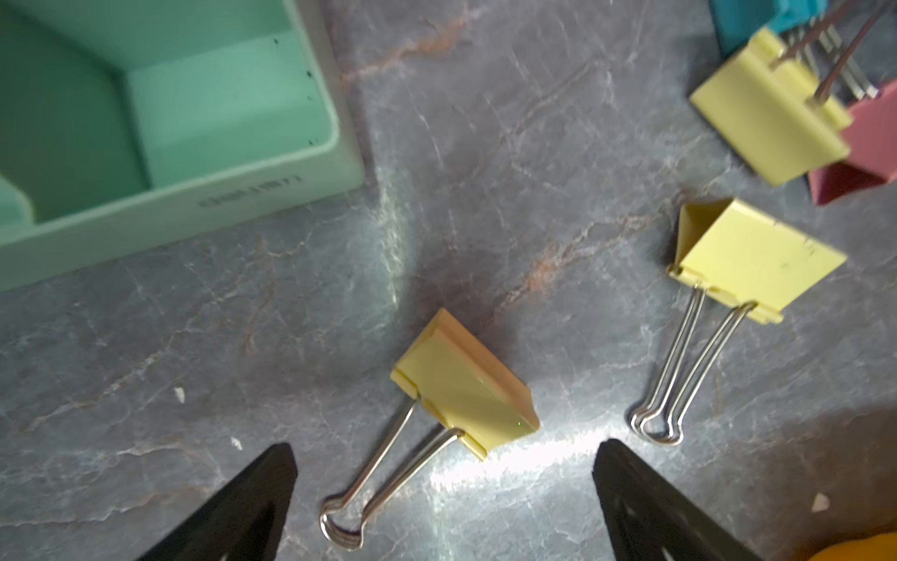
The mint green file organizer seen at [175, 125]: lateral and vertical shift needed to align the TCP? No need to be exact. Use a full sentence.
Answer: To aim the arm at the mint green file organizer, jog it 103 millimetres to the left and 82 millimetres up.
Tell me the horizontal and vertical moves to align the end effector with the yellow binder clip seen at [450, 375]. No need to be exact. Use a full sentence.
Answer: Aligning the claw with the yellow binder clip seen at [450, 375] in the end effector's frame takes 2 millimetres to the right and 6 millimetres up.
I want to know how far the yellow binder clip seen at [450, 375] is from the camera. No need to be exact. Use a full sentence.
Answer: The yellow binder clip seen at [450, 375] appears at a camera distance of 116 millimetres.
If the gripper moves 200 millimetres in the direction it points, is it still short of the mint green file organizer, or not? Answer yes or no.
Answer: No.
